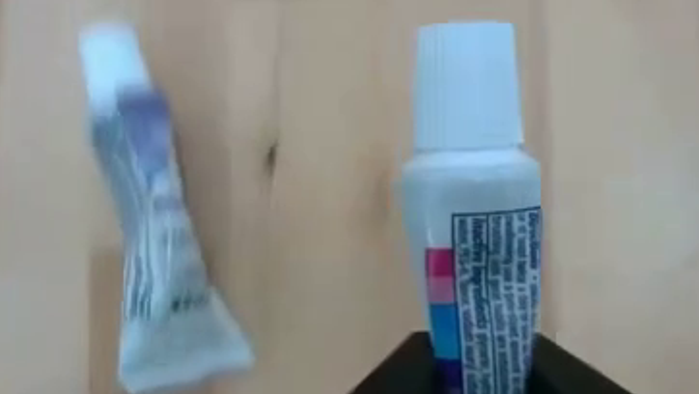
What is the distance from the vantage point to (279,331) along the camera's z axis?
171 millimetres

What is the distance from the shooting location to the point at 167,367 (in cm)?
15.5

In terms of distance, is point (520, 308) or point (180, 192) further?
point (180, 192)

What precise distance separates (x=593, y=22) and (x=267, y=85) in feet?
0.298

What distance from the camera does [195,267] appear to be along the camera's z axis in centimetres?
15.9

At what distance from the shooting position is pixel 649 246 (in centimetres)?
15.3

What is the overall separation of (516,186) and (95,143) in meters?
0.133

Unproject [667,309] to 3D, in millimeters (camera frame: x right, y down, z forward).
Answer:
(80, 28, 149)

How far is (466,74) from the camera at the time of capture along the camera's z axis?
0.285 feet

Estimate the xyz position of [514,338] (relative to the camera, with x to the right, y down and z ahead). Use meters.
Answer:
(0.023, 0.020, 0.085)

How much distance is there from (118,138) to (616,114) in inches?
5.04

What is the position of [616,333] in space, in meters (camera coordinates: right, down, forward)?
(0.068, 0.035, 0.151)

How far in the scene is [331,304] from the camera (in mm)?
169

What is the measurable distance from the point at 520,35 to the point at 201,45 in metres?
0.090

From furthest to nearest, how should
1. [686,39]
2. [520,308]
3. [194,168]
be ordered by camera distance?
1. [194,168]
2. [686,39]
3. [520,308]

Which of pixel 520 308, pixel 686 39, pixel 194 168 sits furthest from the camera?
pixel 194 168

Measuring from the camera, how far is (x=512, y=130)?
0.087 meters

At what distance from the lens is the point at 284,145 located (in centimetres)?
17.9

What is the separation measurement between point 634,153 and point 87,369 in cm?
16.1

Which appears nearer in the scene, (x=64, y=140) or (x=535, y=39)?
(x=535, y=39)

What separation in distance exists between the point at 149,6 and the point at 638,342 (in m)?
0.166

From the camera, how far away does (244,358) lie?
167 millimetres

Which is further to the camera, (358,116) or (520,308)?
(358,116)
